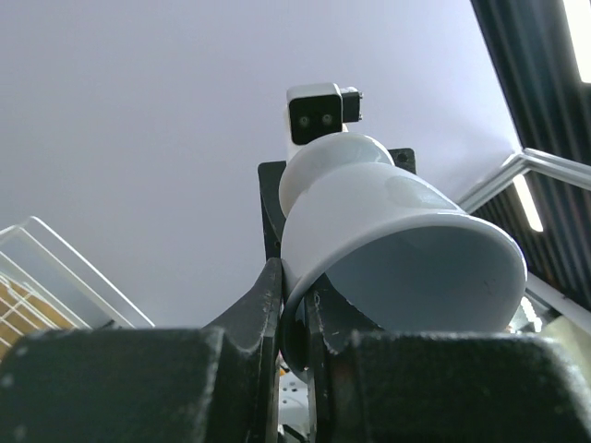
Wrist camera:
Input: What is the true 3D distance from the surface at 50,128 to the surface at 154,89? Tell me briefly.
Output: Somewhere around 177 millimeters.
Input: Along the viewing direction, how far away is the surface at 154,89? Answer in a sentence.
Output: It's roughly 598 millimeters from the lens.
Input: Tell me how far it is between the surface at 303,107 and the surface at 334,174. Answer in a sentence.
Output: My estimate is 145 millimeters.
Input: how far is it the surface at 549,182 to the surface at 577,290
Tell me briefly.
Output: roughly 1213 millimeters
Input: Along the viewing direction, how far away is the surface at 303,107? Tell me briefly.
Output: Somewhere near 272 millimeters.
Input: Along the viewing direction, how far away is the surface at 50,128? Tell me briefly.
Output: Approximately 577 millimeters.
